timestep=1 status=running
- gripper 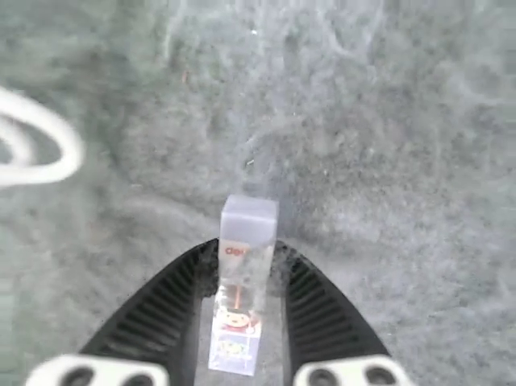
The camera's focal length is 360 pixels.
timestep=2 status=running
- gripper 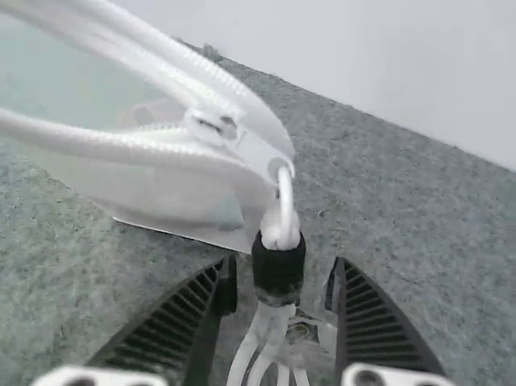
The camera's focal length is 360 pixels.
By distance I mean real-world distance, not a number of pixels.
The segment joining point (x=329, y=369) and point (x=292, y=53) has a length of thirty-eight centimetres.
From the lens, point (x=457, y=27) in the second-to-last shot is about fourteen centimetres away.
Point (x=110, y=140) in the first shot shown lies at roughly sixteen centimetres from the camera.
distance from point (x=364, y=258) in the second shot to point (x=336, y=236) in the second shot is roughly three centimetres
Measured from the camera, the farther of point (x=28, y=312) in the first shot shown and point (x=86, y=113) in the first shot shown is point (x=28, y=312) in the first shot shown.
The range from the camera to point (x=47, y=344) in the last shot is twenty-two centimetres.
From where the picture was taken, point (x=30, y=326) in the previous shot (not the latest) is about nineteen centimetres away.
